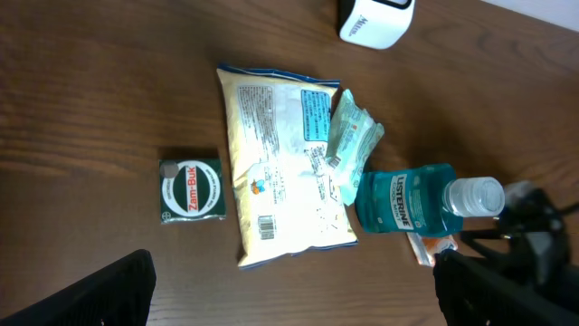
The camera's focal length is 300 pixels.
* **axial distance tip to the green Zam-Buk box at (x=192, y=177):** 19 centimeters
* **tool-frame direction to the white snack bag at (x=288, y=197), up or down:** Down
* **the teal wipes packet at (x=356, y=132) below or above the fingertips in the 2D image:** Above
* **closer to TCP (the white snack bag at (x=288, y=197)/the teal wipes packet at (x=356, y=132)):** The white snack bag
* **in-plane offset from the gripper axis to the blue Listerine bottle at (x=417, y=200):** 12 centimeters to the right / 9 centimeters down
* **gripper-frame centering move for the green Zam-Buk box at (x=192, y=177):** 10 centimeters to the left / 7 centimeters down
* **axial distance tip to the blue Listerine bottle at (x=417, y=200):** 17 centimeters
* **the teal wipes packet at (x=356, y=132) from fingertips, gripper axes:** 8 centimeters to the right / 5 centimeters down / 27 centimeters forward
